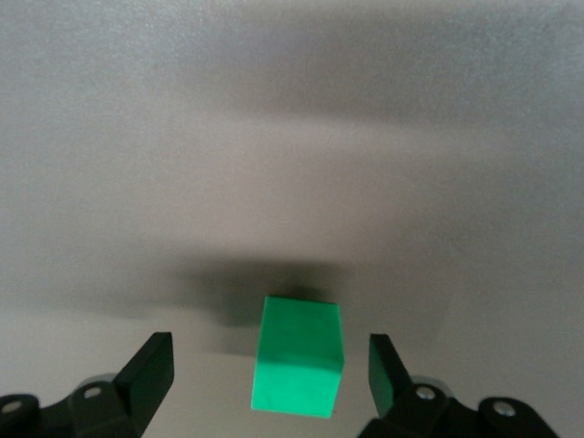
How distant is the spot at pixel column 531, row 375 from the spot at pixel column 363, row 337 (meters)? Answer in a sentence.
The 3D distance between the spot at pixel column 363, row 337 and the spot at pixel column 531, row 375 comes to 0.085 m.

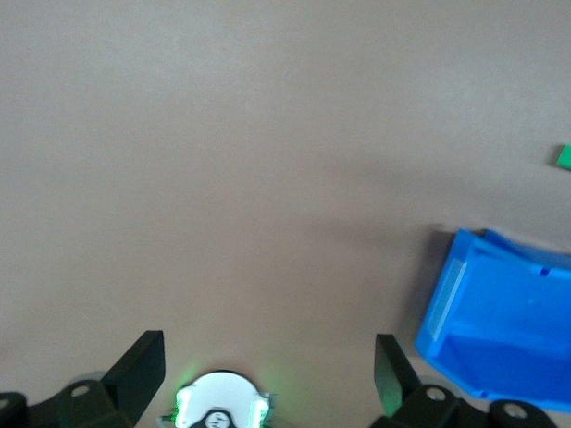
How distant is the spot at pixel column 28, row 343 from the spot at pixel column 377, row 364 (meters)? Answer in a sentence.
The 3D distance between the spot at pixel column 377, row 364 and the spot at pixel column 28, row 343 comes to 0.779 m.

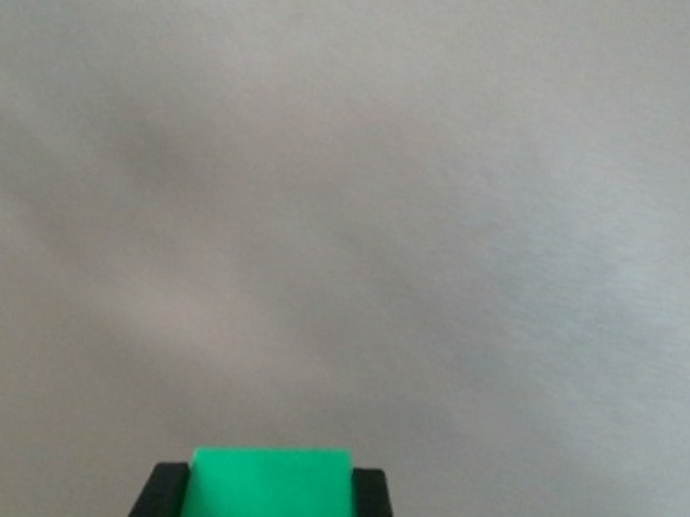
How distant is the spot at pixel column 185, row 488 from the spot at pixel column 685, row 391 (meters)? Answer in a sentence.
The 3D distance between the spot at pixel column 685, row 391 and the spot at pixel column 185, row 488 comes to 0.193 m.

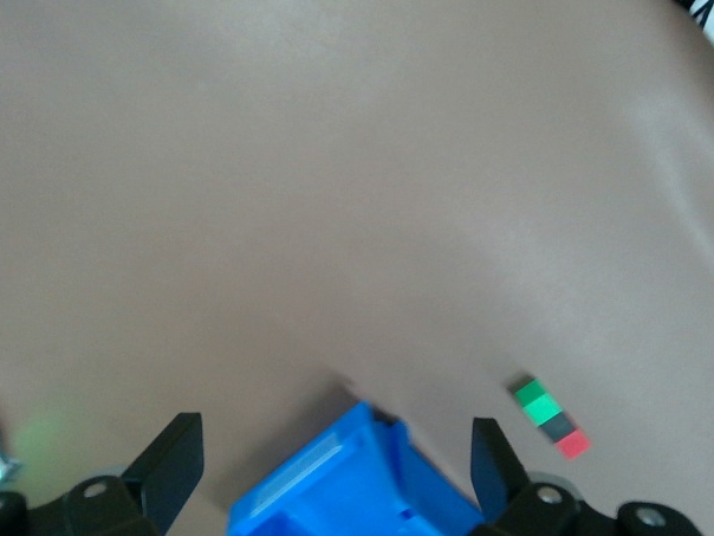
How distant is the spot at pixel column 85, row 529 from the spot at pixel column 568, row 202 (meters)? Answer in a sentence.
The 3D distance between the spot at pixel column 568, row 202 and the spot at pixel column 85, row 529 comes to 0.509 m.

